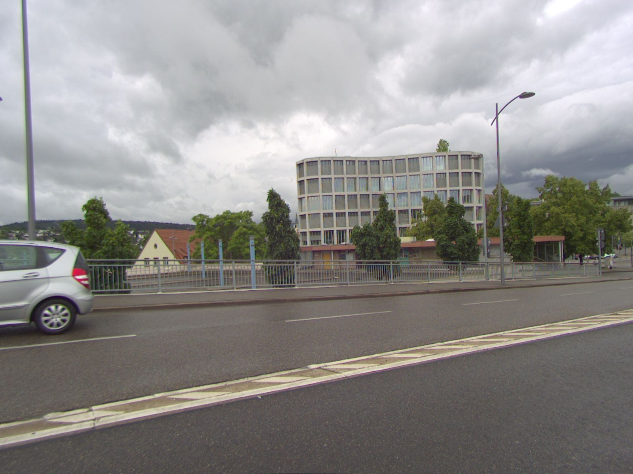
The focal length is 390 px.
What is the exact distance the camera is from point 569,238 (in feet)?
156

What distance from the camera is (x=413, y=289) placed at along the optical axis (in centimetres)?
1505

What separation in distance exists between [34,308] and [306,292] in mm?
7470

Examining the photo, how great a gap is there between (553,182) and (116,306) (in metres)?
54.2

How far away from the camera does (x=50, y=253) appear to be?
662 cm

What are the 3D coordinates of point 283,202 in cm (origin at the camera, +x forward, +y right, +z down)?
(1577, -135, -137)

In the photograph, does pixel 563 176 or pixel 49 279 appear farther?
pixel 563 176

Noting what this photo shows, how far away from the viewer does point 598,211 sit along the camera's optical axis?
2090 inches

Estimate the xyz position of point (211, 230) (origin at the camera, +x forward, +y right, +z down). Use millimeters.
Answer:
(54143, -14687, -940)

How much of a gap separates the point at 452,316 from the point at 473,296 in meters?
4.85

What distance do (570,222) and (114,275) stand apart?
168 ft

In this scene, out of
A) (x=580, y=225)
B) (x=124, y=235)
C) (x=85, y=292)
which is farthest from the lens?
(x=580, y=225)

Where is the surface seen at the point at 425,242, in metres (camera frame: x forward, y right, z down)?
(45.08, 12.49, 0.58)

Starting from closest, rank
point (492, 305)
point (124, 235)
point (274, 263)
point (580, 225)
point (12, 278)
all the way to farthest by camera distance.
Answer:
point (12, 278) < point (492, 305) < point (124, 235) < point (274, 263) < point (580, 225)

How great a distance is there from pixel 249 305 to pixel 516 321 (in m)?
6.11

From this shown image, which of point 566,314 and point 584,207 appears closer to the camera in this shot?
point 566,314

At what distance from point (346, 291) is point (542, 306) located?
5.74 m

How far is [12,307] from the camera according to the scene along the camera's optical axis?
621 cm

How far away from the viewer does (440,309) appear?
9624 mm

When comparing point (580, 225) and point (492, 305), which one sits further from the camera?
point (580, 225)

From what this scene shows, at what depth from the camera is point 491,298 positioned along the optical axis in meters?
12.2

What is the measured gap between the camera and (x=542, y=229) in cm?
5024

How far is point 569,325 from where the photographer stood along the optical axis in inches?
285
